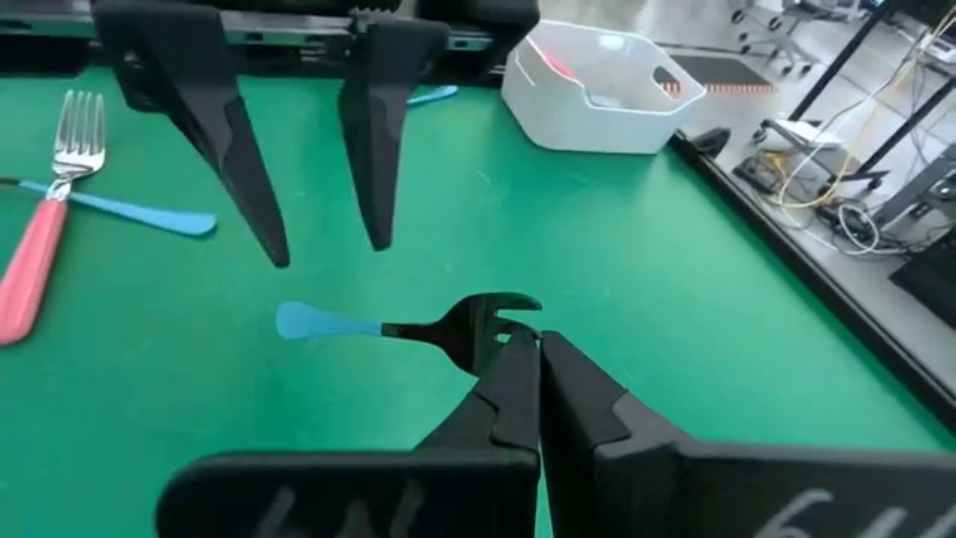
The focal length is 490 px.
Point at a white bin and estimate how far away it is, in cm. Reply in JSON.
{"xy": [599, 79], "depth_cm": 61.8}
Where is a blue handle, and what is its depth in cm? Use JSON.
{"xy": [303, 322], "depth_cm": 29.5}
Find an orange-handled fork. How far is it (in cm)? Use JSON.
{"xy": [81, 129], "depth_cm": 35.6}
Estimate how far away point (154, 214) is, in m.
0.316
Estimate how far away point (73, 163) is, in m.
0.329
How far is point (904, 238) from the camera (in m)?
2.456
